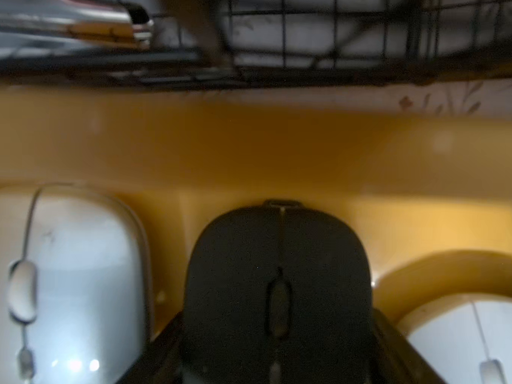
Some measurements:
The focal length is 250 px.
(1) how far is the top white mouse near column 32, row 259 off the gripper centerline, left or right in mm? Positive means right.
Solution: -72
